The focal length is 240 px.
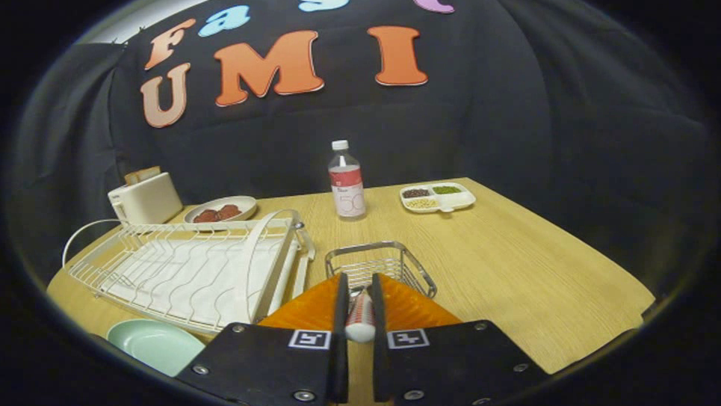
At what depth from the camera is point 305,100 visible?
611mm

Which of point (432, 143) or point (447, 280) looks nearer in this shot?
point (447, 280)

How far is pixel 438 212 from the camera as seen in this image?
49.6 cm

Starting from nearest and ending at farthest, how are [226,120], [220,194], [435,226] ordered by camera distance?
[435,226] < [226,120] < [220,194]

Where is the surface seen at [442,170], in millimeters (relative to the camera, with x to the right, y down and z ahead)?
(248, -109, 702)

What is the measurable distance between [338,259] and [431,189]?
0.330 metres

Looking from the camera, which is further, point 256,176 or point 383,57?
point 256,176

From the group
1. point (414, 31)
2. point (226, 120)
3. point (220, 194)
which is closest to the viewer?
point (414, 31)

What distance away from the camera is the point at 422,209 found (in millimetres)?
490

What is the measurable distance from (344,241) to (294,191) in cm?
36.3

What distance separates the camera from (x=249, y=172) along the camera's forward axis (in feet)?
2.265

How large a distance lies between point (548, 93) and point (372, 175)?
0.700 metres

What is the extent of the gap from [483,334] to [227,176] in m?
0.794

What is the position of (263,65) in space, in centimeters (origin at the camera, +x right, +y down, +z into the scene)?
(-27.8, -45.2, 55.9)

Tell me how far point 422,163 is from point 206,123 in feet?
2.251

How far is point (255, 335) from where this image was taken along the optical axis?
0.073 metres

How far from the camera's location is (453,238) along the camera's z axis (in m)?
0.389

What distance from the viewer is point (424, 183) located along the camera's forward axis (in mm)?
680

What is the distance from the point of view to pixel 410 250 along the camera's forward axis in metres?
0.369

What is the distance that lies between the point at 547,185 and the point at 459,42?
618 millimetres

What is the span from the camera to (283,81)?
584 millimetres

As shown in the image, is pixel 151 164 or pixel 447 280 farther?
pixel 151 164

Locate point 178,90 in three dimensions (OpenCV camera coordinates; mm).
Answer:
(-608, -427, 565)
